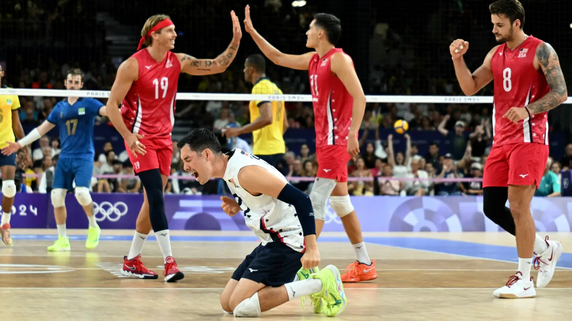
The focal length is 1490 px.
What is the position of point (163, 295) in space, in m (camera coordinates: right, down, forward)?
(-0.88, 0.97, 10.68)

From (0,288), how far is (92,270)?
114 inches

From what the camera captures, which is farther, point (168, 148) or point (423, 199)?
point (423, 199)

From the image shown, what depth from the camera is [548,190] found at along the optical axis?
103ft

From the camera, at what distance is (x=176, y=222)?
91.5 ft

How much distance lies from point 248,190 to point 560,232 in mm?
20765

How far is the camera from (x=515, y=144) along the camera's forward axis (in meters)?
11.3

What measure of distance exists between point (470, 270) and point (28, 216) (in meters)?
13.9

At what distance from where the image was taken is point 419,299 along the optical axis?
10516 millimetres

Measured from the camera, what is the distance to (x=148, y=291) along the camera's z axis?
36.2 feet

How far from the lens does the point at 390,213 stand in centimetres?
2908

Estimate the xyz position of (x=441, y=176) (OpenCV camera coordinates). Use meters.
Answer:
(3.44, 0.35, 32.94)

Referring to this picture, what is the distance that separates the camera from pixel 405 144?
36937 millimetres

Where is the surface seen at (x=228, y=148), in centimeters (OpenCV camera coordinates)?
(-132, -28, 3403)

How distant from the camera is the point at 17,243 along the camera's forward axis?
66.4 ft

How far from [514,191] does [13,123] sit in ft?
35.1

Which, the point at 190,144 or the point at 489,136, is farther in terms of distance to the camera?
the point at 489,136

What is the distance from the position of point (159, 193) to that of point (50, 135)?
22.2 m

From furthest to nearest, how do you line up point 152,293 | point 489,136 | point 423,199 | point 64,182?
point 489,136 > point 423,199 > point 64,182 > point 152,293

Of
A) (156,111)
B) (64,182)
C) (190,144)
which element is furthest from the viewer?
(64,182)

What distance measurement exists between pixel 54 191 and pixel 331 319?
10.9 meters

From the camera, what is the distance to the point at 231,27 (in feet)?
136

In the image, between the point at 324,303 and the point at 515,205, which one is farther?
the point at 515,205
